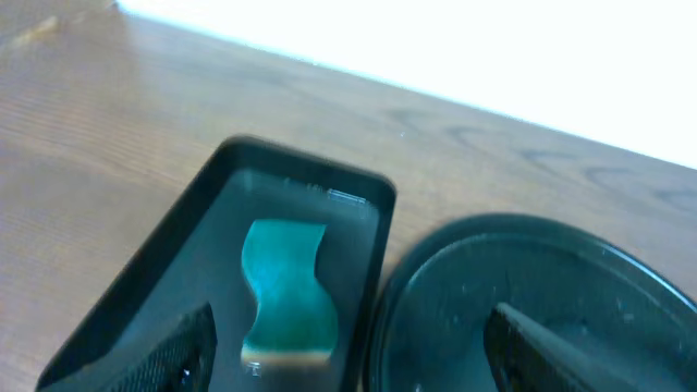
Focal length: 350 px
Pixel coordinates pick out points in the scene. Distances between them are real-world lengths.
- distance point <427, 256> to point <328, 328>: 5.3 inches.
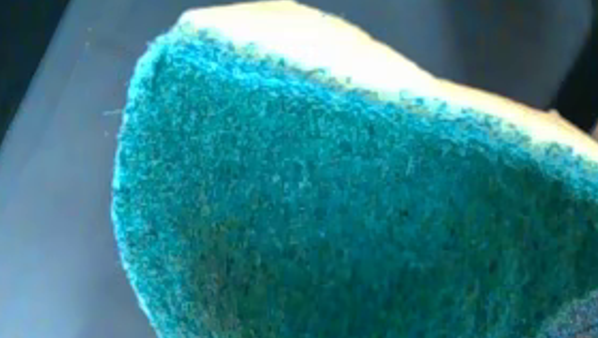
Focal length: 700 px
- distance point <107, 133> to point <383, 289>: 8.1 inches.
